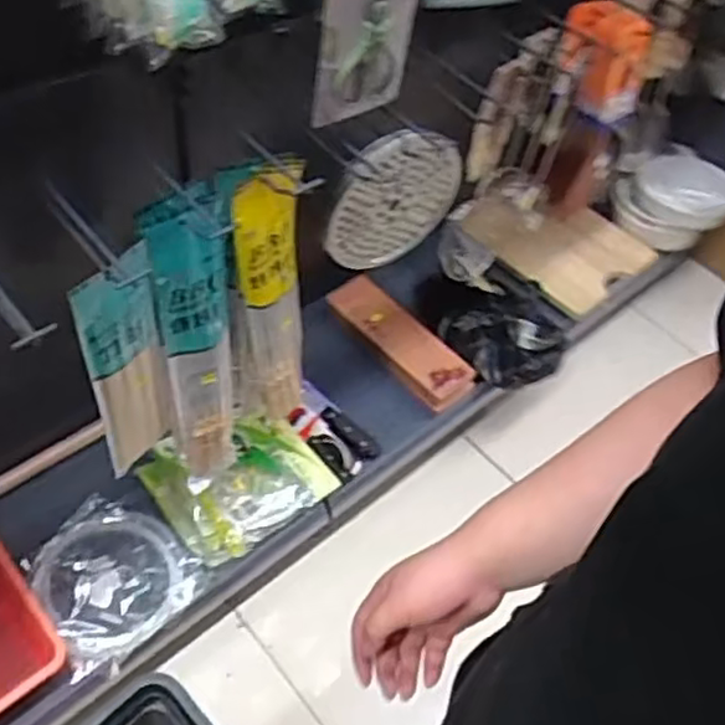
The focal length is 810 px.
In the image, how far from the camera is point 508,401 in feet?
5.998

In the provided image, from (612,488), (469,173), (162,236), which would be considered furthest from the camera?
(469,173)

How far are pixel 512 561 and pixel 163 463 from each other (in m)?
0.961

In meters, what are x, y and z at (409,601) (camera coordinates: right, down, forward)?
(0.035, 0.179, 0.615)

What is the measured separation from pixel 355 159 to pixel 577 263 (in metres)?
1.045

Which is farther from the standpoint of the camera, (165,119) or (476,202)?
(476,202)

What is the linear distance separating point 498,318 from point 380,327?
25.7cm

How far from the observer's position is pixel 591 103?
1.341 m

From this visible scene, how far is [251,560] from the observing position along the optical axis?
140.7cm

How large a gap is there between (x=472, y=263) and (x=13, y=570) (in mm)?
968

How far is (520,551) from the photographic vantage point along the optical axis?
0.598 meters

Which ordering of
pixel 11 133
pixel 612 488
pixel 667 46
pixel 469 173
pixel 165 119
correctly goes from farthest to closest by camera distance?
pixel 667 46, pixel 469 173, pixel 165 119, pixel 11 133, pixel 612 488

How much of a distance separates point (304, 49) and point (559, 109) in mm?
432

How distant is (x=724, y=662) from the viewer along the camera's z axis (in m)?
0.466

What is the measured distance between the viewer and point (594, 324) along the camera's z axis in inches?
74.52

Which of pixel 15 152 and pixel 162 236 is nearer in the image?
pixel 162 236

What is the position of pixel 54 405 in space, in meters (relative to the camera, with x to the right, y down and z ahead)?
(-0.575, 0.079, 1.493)

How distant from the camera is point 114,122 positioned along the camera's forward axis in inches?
40.92

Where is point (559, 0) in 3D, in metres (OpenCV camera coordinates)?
(0.339, -0.625, 1.371)

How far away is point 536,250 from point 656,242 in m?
0.310

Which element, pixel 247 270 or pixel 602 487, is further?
pixel 247 270

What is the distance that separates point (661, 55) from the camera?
5.020ft

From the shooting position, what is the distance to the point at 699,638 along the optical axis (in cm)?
47.6
